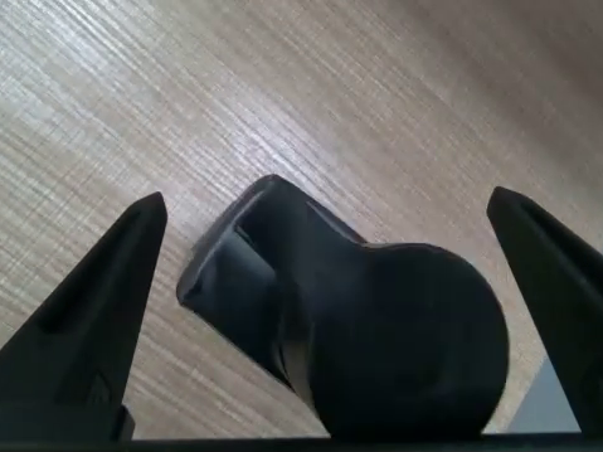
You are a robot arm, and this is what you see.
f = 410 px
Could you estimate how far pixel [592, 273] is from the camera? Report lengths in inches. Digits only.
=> 3.5
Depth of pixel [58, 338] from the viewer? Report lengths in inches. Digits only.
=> 2.9
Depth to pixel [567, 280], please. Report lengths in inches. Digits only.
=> 3.5
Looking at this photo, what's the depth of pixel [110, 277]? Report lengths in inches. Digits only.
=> 3.4
